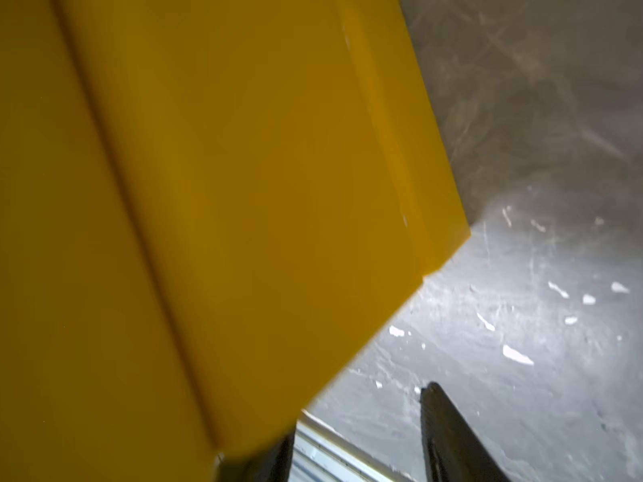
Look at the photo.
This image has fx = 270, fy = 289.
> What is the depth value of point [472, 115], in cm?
13.8cm.
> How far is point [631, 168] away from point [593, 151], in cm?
1.5cm.
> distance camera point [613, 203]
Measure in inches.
4.3in.
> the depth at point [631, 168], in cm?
10.3cm.
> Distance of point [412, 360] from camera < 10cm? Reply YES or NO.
NO.
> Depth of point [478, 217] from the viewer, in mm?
146mm.
